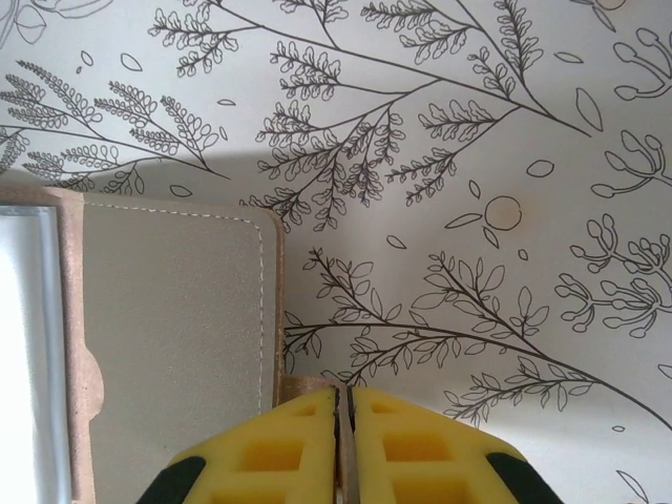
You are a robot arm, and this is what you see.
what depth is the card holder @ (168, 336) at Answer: 10.9 cm
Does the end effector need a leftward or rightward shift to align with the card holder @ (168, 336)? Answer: left
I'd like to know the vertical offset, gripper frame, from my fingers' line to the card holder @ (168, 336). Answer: up 0.5 cm
